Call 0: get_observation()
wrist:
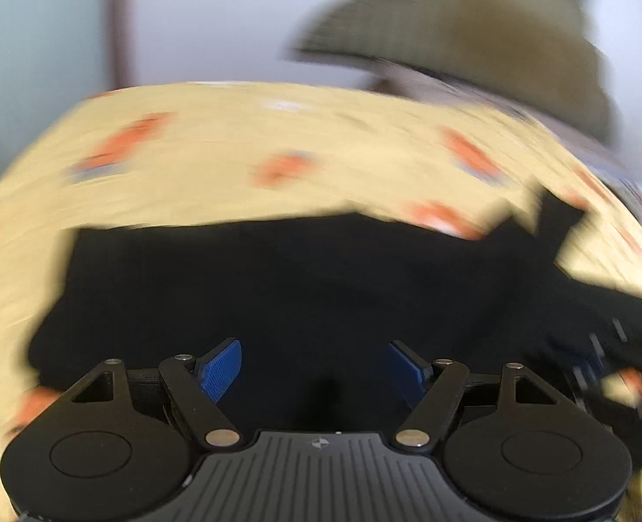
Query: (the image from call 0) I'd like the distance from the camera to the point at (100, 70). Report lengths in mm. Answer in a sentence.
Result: It's 904mm away.
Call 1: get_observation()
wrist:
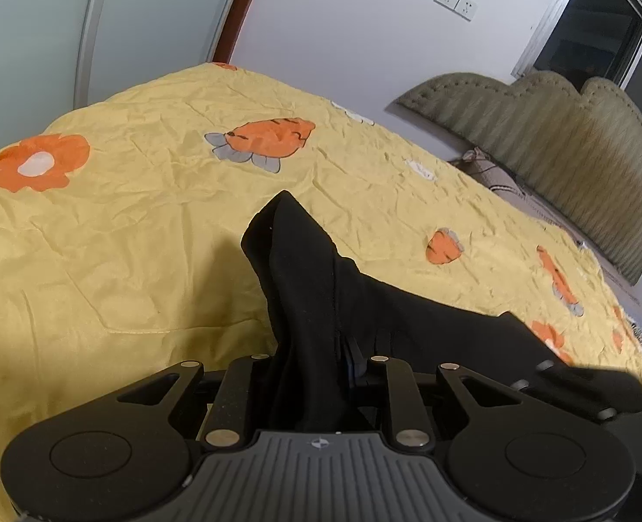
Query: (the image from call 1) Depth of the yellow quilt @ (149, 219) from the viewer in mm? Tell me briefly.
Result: Roughly 220mm.
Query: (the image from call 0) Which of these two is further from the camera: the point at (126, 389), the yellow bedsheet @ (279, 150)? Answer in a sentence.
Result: My answer is the yellow bedsheet @ (279, 150).
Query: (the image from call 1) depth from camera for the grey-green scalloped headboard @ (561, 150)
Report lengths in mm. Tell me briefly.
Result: 1137mm from the camera.
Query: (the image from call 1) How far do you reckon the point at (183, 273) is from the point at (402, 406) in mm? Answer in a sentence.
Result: I get 173mm.
